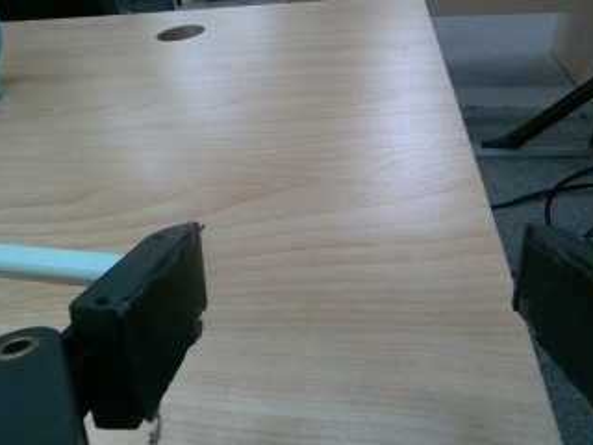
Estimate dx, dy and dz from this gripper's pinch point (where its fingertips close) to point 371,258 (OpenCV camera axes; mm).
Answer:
(13, 8, 51)

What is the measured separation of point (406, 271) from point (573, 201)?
1.186m

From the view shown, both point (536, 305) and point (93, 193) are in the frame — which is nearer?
point (536, 305)

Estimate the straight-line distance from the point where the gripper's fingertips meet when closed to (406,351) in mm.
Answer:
45

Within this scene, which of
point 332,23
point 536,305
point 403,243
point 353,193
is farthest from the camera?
point 332,23

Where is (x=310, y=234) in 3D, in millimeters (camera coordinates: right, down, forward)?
(6, 5, 178)

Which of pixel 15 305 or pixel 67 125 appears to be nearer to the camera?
pixel 15 305

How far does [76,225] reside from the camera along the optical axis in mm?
203

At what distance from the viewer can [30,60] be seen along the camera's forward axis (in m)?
0.404

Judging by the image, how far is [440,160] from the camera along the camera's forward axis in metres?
0.205

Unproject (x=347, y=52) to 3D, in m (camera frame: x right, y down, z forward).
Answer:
(0.043, -0.141, 0.331)

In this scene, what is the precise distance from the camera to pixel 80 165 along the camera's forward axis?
0.246m

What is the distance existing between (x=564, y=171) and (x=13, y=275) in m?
1.378

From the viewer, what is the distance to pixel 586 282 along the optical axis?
0.068 meters

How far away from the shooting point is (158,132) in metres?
0.264

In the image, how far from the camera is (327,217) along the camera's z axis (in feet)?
0.603

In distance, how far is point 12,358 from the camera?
2.40 inches

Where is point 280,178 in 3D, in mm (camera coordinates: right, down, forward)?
(-8, -23, 211)

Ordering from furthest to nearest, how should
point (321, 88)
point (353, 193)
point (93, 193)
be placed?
point (321, 88)
point (93, 193)
point (353, 193)

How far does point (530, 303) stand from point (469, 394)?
48 mm

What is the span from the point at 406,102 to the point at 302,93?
0.073 metres

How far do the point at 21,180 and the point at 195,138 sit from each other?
99 millimetres

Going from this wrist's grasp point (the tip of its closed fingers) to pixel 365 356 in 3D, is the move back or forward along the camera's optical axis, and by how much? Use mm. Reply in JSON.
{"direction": "forward", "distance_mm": 20}

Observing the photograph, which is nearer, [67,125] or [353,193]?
[353,193]

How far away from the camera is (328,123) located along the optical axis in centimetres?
24.7

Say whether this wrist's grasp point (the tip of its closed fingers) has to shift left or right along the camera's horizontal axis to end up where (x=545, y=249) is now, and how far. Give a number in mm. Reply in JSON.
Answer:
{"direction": "right", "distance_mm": 34}

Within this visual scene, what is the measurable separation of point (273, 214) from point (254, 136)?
7.5 centimetres
